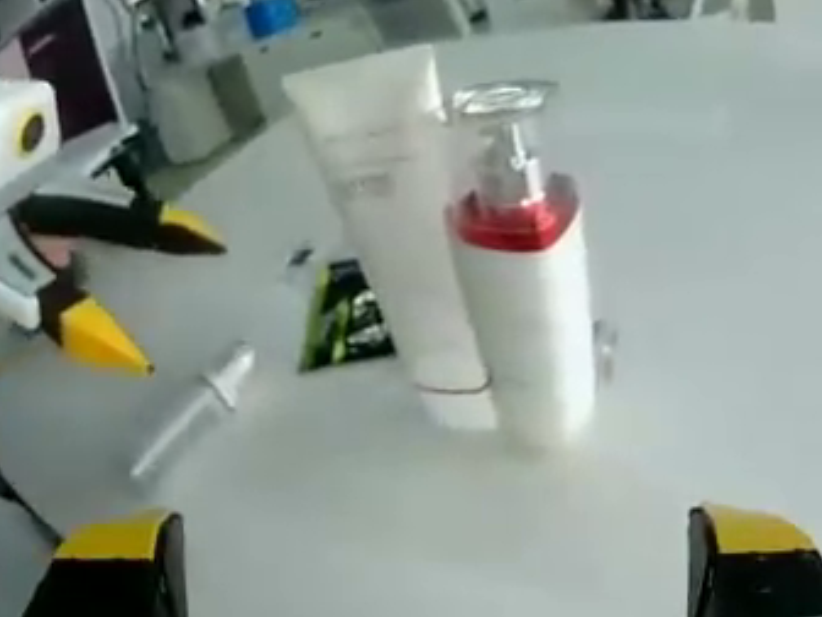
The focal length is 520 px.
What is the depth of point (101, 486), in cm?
29.1
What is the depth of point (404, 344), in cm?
23.8
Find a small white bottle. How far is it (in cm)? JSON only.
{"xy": [517, 216], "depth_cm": 17.2}
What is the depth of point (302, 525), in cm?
24.2
